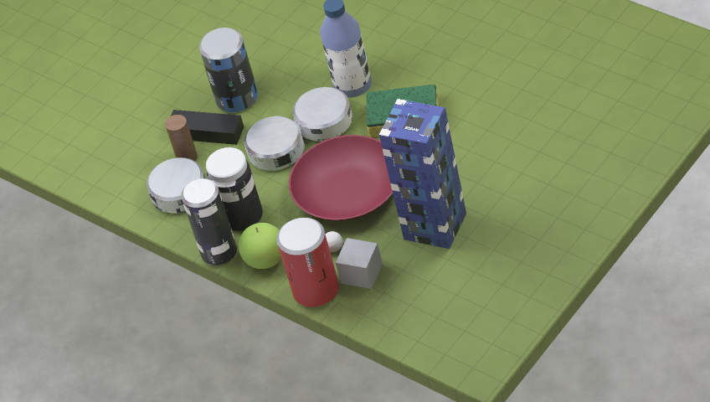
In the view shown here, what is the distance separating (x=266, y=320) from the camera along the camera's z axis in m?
4.20

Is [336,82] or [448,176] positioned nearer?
[448,176]

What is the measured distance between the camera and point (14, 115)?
3568mm

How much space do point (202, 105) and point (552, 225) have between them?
0.60 metres

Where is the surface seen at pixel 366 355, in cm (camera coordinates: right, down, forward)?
(1.5, 21.1, 317.1)

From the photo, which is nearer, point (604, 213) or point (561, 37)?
point (604, 213)

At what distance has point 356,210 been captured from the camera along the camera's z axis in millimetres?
3314

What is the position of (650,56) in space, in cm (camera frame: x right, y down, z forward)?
(43.7, -21.3, 342.3)

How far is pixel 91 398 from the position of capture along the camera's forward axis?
13.614 ft

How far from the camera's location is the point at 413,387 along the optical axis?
404.4 centimetres

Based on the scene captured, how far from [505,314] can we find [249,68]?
589mm

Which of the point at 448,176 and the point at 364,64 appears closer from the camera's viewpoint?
the point at 448,176

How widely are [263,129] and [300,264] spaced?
0.34m

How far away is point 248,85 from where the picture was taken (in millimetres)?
3462

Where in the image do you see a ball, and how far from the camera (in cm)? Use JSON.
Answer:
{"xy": [334, 241], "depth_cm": 325.3}

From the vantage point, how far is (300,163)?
336.1 cm

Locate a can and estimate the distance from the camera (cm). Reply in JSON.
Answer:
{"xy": [274, 143], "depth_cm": 338.6}

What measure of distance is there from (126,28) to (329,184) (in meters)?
0.51

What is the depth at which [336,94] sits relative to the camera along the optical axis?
343.2 centimetres
